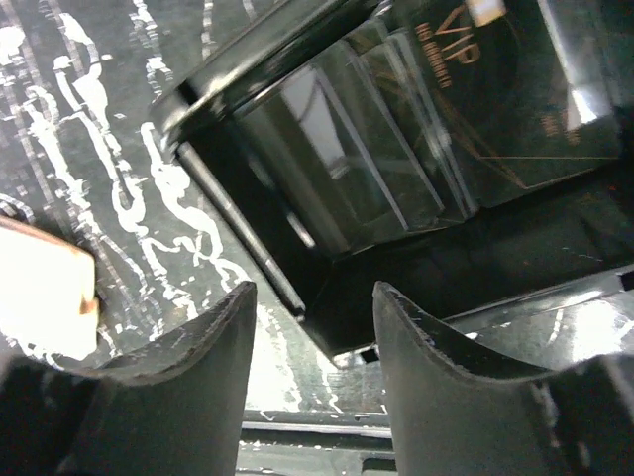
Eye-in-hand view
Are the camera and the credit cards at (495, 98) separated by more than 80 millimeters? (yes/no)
yes
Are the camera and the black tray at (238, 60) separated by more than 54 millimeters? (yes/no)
yes
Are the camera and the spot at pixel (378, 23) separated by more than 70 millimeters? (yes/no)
yes
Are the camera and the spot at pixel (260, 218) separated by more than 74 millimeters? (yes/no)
yes
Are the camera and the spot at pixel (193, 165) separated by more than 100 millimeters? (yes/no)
yes
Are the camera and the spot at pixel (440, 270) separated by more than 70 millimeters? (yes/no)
yes
